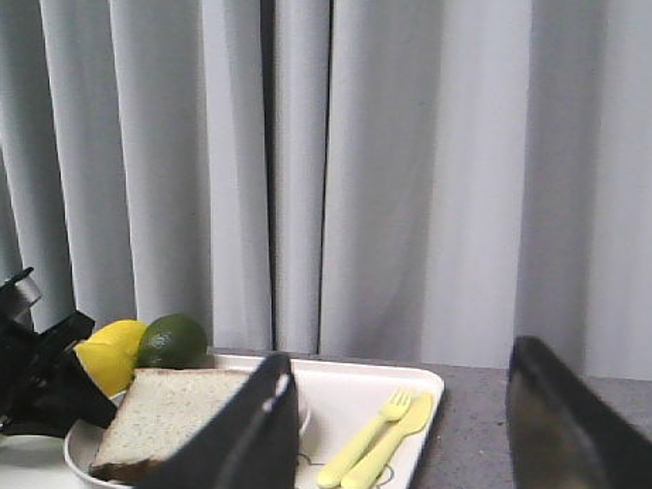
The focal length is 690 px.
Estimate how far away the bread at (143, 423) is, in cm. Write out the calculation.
Real size ~ 11.6 cm
Edge pixels: (93, 474), (198, 369)
Size in the image = sqrt((198 - 93)**2 + (474 - 369)**2) = 148 px
Distance from the camera = focal length * real size / size in the image = 690 * 11.6 / 148 = 54.1 cm
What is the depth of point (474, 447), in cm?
59.2
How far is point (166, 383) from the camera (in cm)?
58.4
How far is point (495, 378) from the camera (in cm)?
72.4
